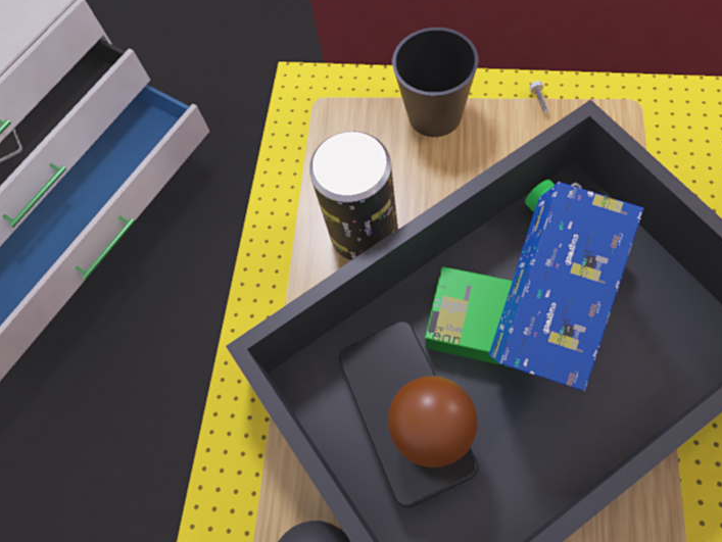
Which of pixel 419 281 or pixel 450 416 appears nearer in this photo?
pixel 450 416

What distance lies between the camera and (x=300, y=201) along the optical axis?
2.180 feet

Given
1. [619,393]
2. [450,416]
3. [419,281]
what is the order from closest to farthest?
[450,416] → [619,393] → [419,281]

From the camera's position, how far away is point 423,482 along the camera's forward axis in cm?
51.4

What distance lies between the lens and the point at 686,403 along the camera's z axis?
1.789 feet

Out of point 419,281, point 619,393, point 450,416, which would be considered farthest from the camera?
point 419,281

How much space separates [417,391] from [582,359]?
0.389 feet

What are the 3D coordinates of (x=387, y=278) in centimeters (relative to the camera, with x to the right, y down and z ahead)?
(2.3, 0.6, 59.0)

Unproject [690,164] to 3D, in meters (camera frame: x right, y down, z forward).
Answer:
(0.317, -0.102, 0.638)

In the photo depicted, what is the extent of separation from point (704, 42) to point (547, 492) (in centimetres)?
67.1

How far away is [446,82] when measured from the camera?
680 millimetres

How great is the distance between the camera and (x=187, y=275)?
66.08 inches

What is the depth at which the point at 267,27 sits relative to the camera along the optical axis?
1.985 m

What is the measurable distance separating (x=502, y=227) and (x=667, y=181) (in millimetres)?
147

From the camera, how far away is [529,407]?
557mm

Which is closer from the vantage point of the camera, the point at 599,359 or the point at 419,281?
the point at 599,359

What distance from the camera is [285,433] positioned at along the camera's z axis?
19.59 inches

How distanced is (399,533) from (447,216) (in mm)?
260

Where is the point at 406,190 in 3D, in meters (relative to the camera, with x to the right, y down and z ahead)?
(0.045, -0.079, 0.658)

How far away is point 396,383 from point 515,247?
17.3cm

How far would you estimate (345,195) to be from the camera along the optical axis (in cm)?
52.1

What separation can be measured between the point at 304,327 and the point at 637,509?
30.2 centimetres

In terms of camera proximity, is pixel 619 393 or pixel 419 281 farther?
pixel 419 281
